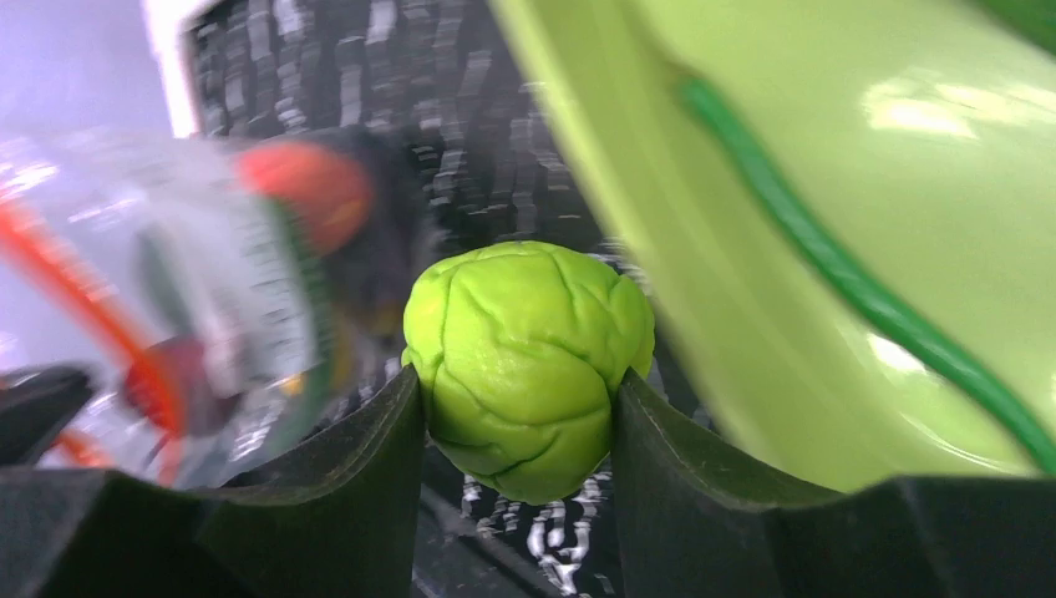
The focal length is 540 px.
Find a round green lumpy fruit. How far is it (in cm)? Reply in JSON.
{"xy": [526, 318], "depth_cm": 12.1}
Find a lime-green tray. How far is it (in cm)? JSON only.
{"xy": [889, 94], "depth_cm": 19.6}
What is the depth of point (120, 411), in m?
0.243
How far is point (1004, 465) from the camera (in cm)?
19.2
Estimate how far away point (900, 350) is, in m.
0.207
